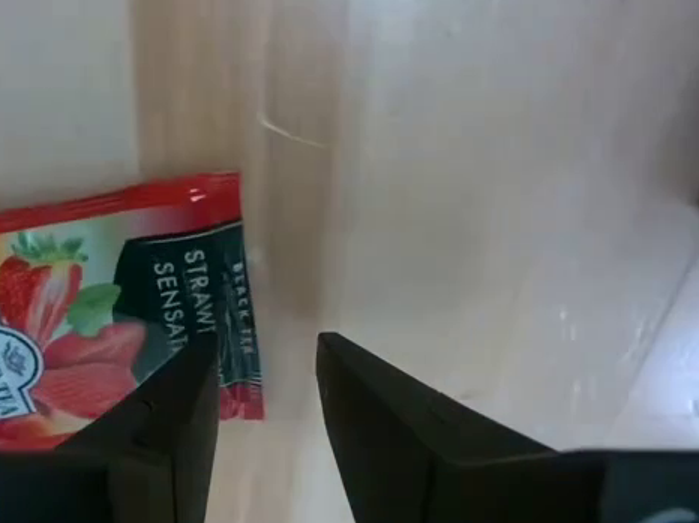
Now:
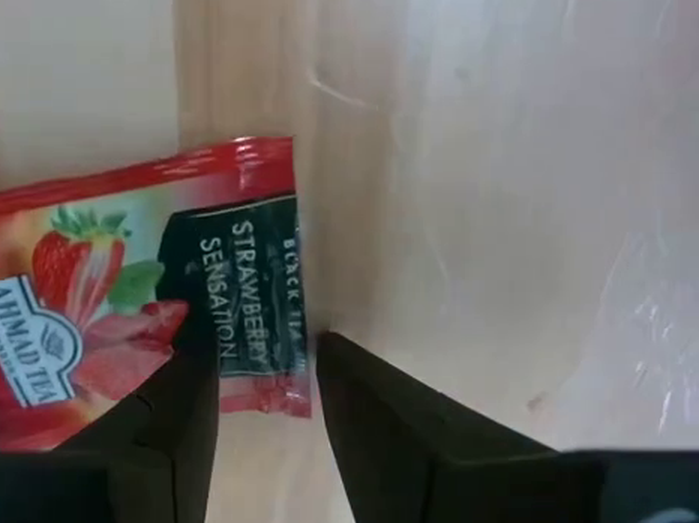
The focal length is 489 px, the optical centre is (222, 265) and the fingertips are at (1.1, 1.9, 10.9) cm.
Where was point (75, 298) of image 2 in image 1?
[36, 318]
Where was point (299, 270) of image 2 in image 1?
[248, 291]
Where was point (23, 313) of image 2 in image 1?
out of view
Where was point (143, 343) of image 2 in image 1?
[101, 363]
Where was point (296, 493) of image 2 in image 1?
[256, 491]
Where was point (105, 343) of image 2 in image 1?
[65, 362]
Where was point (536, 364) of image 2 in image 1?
[463, 364]
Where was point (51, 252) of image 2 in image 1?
[12, 275]
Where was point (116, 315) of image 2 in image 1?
[74, 335]
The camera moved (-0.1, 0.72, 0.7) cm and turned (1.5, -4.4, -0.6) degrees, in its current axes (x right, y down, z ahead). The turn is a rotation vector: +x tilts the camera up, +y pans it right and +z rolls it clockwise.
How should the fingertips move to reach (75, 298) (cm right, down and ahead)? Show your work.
In image 1: (36, 318)
Lens distortion: small
Without the rotation = (36, 318) rotated by (-1.5, 4.4, 0.6) degrees = (77, 328)
Parallax in y = 328 - 298 = 30 px
Pixels from centre = 328 - 265 = 63 px
Depth = (focal length × move down - pixels from centre × move ahead) / parallax = (489 × 0.72 - 63 × 0.7) / 30 = (352.08 - 44.1) / 30 = 307.98 / 30 = 10.3 cm
Right of the camera = (x - centre x) × depth / focal length = (75 - 222) × 10.3 / 489 = -3.1 cm
Down from the camera = (y - centre y) × depth / focal length = (298 - 265) × 10.3 / 489 = 0.7 cm
Offset = (right, down, depth) - fingertips = (-3.1, 0.7, 10.3) - (1.1, 1.9, 10.9) = (-4.2, -1.2, -0.6) cm
Between the fingers? maybe
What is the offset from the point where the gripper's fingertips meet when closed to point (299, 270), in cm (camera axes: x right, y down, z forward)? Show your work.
In image 1: (248, 291)
Lens distortion: small
Without the rotation = (248, 291) rotated by (-1.5, 4.4, 0.6) degrees = (286, 305)
Parallax in y = 305 - 270 = 35 px
Pixels from centre = 305 - 265 = 40 px
Depth = (focal length × move down - pixels from centre × move ahead) / parallax = (489 × 0.72 - 40 × 0.7) / 35 = (352.08 - 28) / 35 = 324.08 / 35 = 9.3 cm
Right of the camera = (x - centre x) × depth / focal length = (299 - 222) × 9.3 / 489 = 1.5 cm
Down from the camera = (y - centre y) × depth / focal length = (270 - 265) × 9.3 / 489 = 0.1 cm
Offset = (right, down, depth) - fingertips = (1.5, 0.1, 9.3) - (1.1, 1.9, 10.9) = (0.4, -1.8, -1.6) cm
Between the fingers? no
